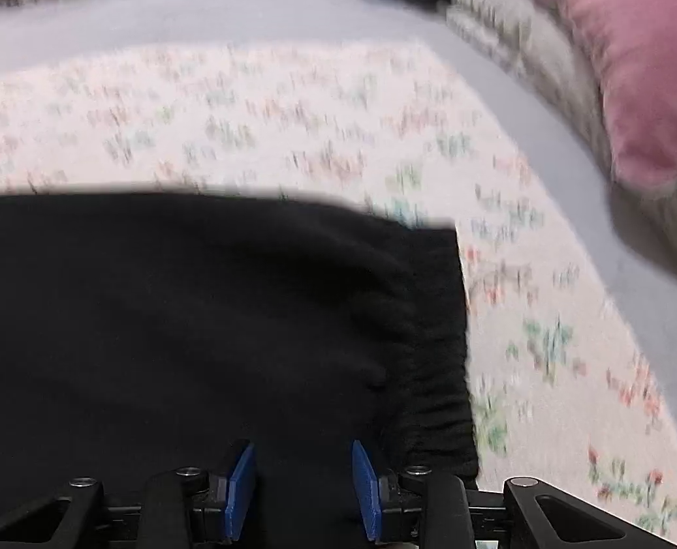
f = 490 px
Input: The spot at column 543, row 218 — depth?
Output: roughly 289 mm
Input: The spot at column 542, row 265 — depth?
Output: roughly 253 mm
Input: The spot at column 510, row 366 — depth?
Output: roughly 200 mm
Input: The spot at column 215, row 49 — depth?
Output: roughly 530 mm
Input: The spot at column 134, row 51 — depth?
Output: roughly 538 mm
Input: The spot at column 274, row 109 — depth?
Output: roughly 386 mm
